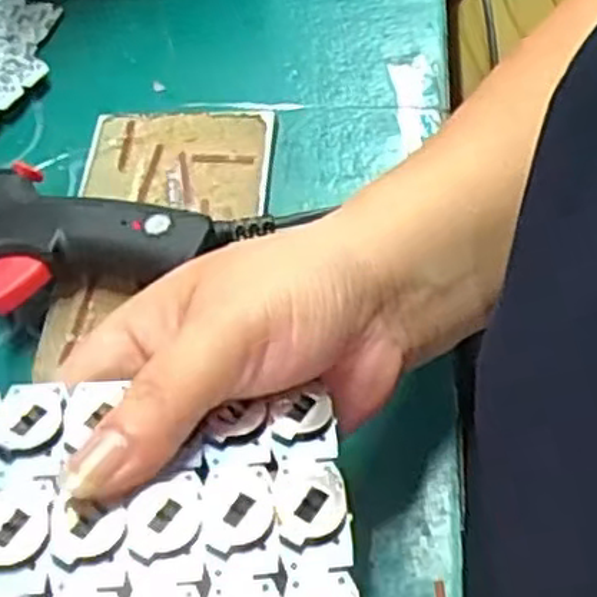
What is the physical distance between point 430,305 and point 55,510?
0.424 feet

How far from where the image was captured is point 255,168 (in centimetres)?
41.0

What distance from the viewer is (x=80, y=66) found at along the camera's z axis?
18.32 inches

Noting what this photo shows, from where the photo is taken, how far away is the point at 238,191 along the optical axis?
0.407m

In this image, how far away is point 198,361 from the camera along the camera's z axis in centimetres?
23.1

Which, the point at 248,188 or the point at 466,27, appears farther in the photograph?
the point at 466,27

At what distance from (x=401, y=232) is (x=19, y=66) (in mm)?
277

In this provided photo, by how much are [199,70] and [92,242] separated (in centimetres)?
12.9

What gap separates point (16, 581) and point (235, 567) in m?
0.050

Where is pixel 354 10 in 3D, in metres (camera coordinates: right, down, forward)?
(0.031, -0.157, 0.464)

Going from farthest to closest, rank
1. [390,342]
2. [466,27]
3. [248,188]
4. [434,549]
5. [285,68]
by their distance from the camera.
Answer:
[466,27] → [285,68] → [248,188] → [434,549] → [390,342]

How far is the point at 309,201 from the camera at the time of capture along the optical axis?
0.407m

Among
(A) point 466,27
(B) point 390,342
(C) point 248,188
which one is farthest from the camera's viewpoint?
(A) point 466,27

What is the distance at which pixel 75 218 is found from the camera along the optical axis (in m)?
0.378

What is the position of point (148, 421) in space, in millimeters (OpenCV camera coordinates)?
(-37, 30, 226)

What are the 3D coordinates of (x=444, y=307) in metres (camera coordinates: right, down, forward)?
(0.048, 0.002, 0.290)

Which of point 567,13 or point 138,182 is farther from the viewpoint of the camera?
point 138,182

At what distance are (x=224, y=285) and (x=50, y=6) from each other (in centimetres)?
31.2

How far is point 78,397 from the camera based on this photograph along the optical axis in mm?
249

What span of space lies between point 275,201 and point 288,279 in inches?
6.27

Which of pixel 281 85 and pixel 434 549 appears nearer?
pixel 434 549

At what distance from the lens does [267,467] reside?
23.9 centimetres

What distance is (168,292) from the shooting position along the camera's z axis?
25.6 cm
